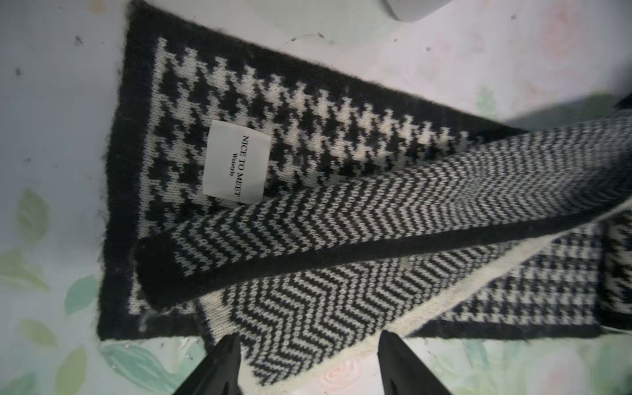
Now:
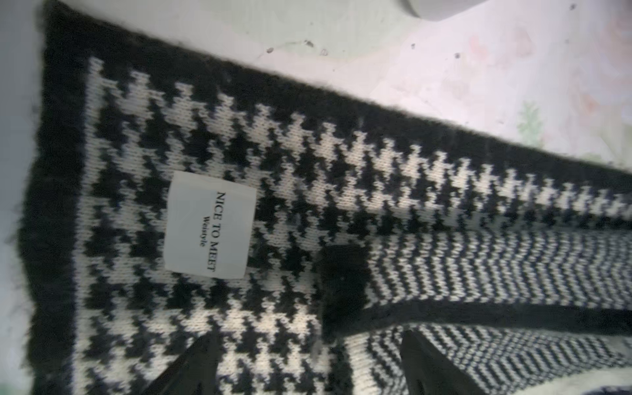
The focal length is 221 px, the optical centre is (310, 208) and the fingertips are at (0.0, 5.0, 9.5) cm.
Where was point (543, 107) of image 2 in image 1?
[495, 89]
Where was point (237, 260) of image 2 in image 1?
[256, 189]
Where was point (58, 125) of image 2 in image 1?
[134, 83]
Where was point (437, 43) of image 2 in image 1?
[414, 39]
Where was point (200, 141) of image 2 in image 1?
[231, 99]
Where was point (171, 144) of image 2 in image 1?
[211, 100]
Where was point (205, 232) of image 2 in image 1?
[234, 165]
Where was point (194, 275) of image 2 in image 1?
[224, 199]
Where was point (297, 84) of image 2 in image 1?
[300, 61]
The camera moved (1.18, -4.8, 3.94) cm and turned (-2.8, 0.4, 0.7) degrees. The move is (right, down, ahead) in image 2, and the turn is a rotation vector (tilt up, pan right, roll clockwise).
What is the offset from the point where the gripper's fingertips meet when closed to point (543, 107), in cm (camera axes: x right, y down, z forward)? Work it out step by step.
Match in image 1: (495, 89)
Lens distortion: small, but non-square pixels can throw off triangulation
Depth ≈ 15.0 cm
Right of the camera ≈ 15.8 cm
Down from the camera ≈ -6.5 cm
From the fingertips = (right, down, depth) − fingertips = (15.8, -6.5, 15.0) − (0.0, 5.0, 9.5) = (15.8, -11.5, 5.5) cm
Is that point where the fingertips would close? no
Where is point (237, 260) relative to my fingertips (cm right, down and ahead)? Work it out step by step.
Match in image 1: (256, 189)
Lens distortion: small
Without the rotation = (256, 189) rotated by (2.8, -0.4, -0.7) degrees = (254, 179)
Shift in y = 179 − 260 = -81 px
Pixels from centre = 179 − 208 = -29 px
Depth = (focal length × move down − pixels from centre × move ahead) / shift = (221 × (-4.8) − (-29) × 3.94) / (-81) = (-1060.8 − (-114.26)) / (-81) = -946.54 / (-81) = 11.7 cm
Right of the camera ≈ -3.8 cm
Down from the camera ≈ 2.6 cm
From the fingertips = (right, down, depth) − fingertips = (-3.8, 2.6, 11.7) − (0.0, 5.0, 9.5) = (-3.8, -2.4, 2.2) cm
Is that point where the fingertips would close? no
